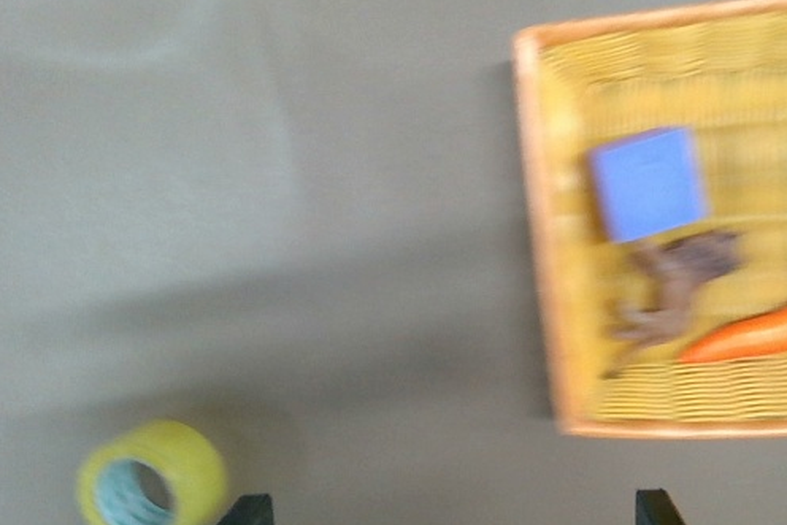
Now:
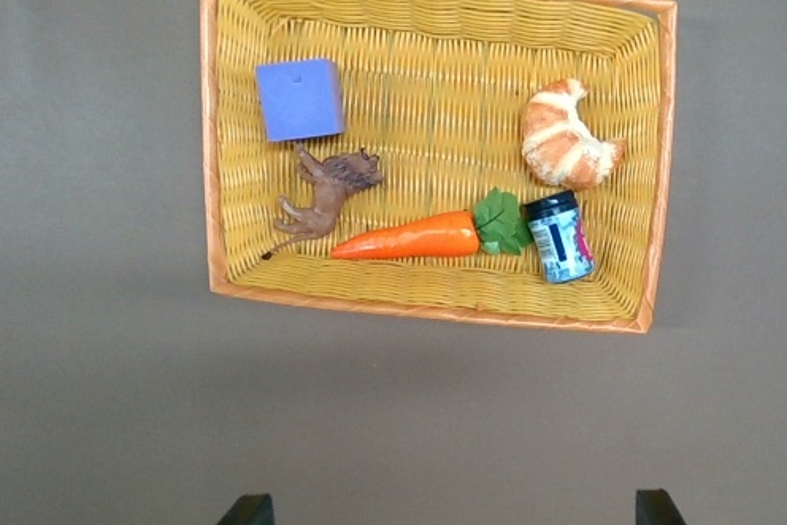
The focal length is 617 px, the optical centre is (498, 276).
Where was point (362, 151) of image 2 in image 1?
[712, 228]
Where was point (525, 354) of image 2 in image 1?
out of view
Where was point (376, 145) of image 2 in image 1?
[727, 216]
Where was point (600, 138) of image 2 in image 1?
out of view
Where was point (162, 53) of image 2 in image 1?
[449, 151]
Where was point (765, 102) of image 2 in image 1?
out of view
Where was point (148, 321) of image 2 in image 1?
[467, 458]
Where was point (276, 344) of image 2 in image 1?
[622, 471]
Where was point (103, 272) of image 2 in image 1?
[411, 409]
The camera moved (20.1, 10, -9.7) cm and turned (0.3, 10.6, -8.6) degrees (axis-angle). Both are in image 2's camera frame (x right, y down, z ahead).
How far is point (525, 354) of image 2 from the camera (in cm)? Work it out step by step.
Match in image 1: out of view, so can't triangulate
Estimated depth ≈ 60.7 cm
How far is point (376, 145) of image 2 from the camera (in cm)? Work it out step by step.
Match in image 1: (727, 216)
Lens distortion: small
Without the rotation = (727, 216) rotated by (-0.3, -10.6, 8.6) degrees = (610, 247)
Shift in x = 610 − 376 = 234 px
Pixels from centre = 610 − 498 = 112 px
Depth = (focal length × move right − pixels from centre × move ahead) ÷ shift = (617 × 20.1 − 112 × (-9.7)) ÷ 234 = (12401.7 − (-1086.4)) ÷ 234 = 13488.1 ÷ 234 = 57.6 cm
